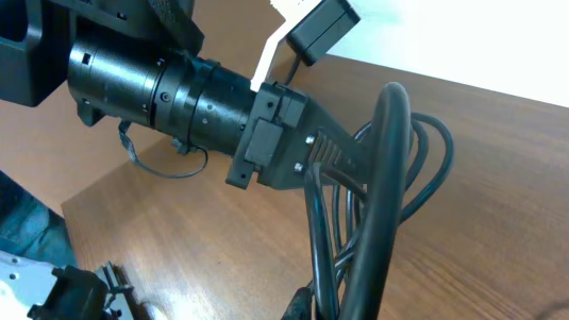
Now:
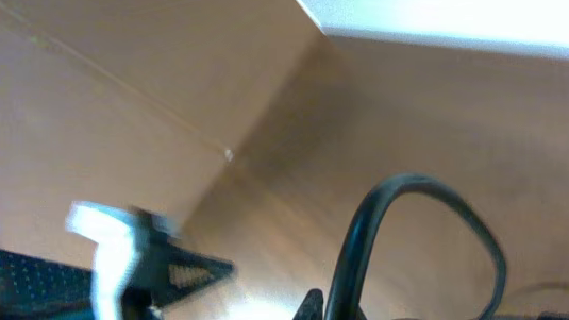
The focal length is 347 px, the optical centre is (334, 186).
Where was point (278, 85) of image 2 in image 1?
hidden
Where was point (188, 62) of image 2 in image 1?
hidden
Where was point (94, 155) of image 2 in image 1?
hidden
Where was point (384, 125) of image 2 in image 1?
[345, 114]
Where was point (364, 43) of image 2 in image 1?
[338, 63]
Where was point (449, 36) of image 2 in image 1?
[405, 69]
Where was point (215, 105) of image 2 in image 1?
hidden
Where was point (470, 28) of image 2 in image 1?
[422, 64]
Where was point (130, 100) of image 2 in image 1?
hidden
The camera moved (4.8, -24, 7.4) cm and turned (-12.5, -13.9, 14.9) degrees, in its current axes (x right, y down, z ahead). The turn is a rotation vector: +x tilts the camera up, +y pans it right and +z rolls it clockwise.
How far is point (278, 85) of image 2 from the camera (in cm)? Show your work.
Same point in image 1: hidden, so can't triangulate
Depth by eye ~ 92.4 cm
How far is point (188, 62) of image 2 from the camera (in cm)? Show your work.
Same point in image 1: hidden, so can't triangulate
Depth by eye ~ 77.3 cm
